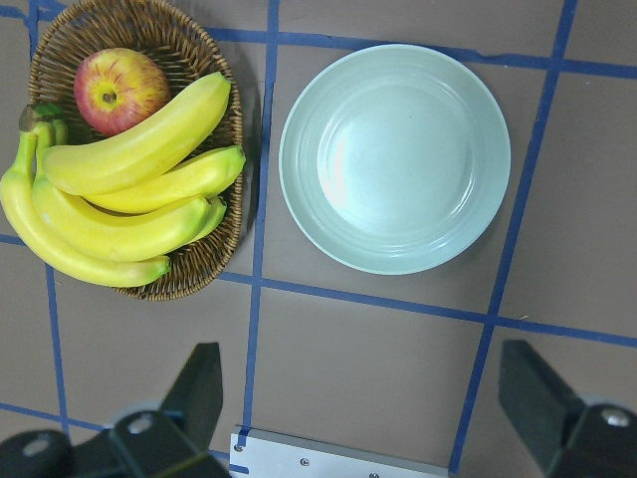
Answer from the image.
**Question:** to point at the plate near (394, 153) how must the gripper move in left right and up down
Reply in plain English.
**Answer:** The alignment correction needed for the plate in the gripper's frame is 4.3 cm to the right and 5.8 cm up.

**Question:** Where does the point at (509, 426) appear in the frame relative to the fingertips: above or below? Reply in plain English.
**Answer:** In the frame, the point at (509, 426) is below the fingertips.

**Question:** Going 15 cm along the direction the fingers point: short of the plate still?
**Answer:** yes

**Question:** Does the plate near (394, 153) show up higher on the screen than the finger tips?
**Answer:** Yes.

